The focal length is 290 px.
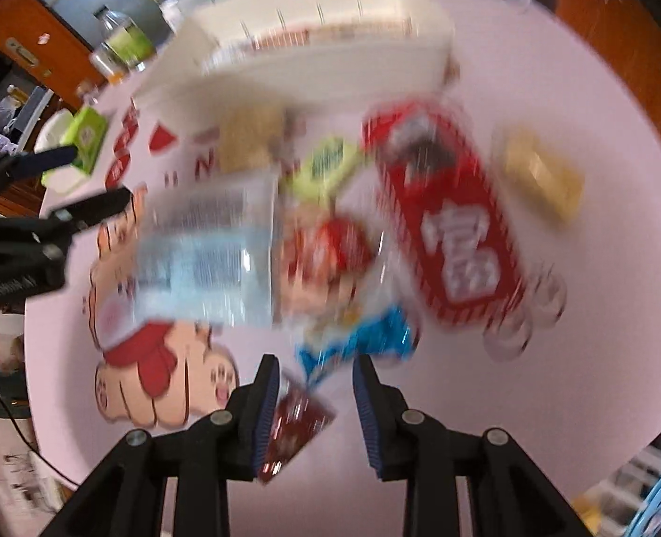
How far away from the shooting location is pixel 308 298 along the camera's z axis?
0.705 feet

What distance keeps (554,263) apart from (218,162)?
0.304m

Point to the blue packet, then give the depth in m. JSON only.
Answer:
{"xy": [357, 340], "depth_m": 0.180}

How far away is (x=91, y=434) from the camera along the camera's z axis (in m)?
0.218

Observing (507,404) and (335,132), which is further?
(335,132)

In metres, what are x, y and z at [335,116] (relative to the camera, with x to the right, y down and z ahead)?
(0.006, -0.151, 0.257)

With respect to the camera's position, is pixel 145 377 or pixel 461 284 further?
pixel 145 377

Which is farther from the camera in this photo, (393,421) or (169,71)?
(169,71)

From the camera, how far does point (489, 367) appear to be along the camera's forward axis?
0.178m

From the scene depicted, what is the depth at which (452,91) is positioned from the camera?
0.802 feet

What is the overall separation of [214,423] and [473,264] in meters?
0.198

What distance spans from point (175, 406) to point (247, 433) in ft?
0.652

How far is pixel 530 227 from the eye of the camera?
0.646ft

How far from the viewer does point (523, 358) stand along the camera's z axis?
0.570 feet

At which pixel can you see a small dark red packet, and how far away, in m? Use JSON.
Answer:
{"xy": [296, 420], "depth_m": 0.191}

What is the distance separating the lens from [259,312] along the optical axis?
0.202 meters

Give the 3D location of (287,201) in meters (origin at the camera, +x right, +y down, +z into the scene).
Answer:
(-0.036, -0.058, 0.240)

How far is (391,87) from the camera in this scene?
22.8 centimetres

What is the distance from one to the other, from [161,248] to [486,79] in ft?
1.268
